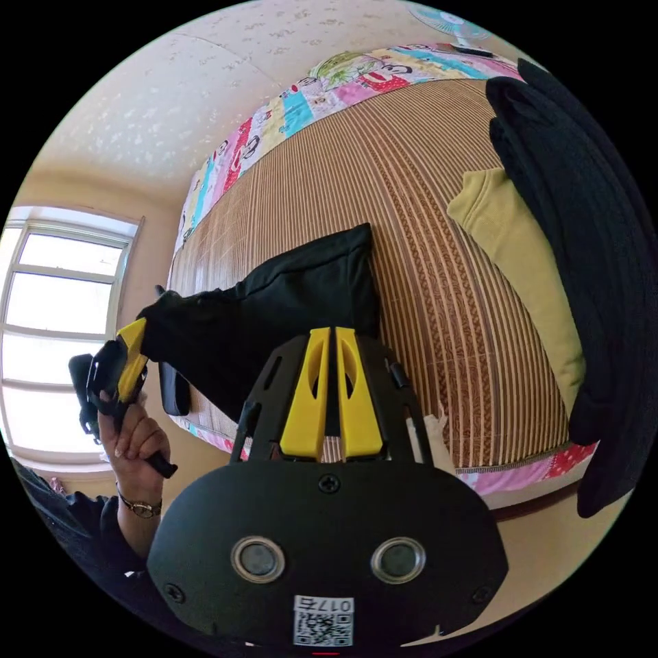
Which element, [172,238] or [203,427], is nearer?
[203,427]

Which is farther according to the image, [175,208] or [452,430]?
[175,208]

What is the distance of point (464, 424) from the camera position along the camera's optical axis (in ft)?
0.722

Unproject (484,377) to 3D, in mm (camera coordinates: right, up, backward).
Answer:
(220, -58, -212)

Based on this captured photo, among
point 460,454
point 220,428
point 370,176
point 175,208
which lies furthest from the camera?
point 175,208

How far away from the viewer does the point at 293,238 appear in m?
0.419

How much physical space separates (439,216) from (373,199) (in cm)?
13.9

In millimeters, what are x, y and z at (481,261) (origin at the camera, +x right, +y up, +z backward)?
(231, 111, -220)

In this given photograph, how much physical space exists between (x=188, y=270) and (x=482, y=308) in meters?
1.122

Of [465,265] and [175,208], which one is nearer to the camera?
[465,265]

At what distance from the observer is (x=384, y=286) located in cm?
30.4

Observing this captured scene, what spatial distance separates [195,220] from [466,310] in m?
1.343

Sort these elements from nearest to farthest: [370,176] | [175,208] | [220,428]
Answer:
[370,176], [220,428], [175,208]

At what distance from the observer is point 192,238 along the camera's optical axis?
833 millimetres

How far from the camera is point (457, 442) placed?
0.726ft

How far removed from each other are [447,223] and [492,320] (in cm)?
17.0

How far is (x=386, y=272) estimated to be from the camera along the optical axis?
303 mm

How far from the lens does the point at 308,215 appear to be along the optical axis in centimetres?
40.0

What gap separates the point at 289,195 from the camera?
446 mm

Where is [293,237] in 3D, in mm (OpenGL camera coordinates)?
(-80, 233, -420)

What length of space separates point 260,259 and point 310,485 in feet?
1.717

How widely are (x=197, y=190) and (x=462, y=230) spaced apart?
1.654m

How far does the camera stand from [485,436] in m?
0.199
